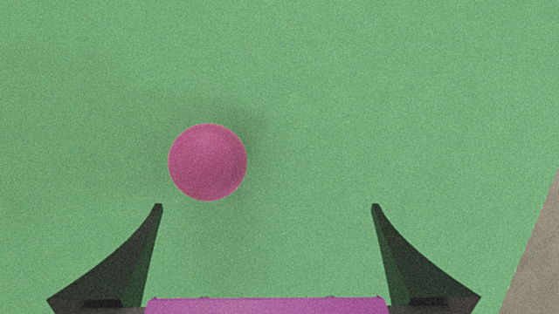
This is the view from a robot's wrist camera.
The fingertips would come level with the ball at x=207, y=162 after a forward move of 2.7 cm.
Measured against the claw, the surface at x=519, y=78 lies right.
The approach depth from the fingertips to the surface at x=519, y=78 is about 7.5 cm.
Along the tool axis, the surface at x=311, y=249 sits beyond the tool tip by 2.4 cm.
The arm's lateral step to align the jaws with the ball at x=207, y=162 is 2.8 cm left.
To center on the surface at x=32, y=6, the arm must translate left.
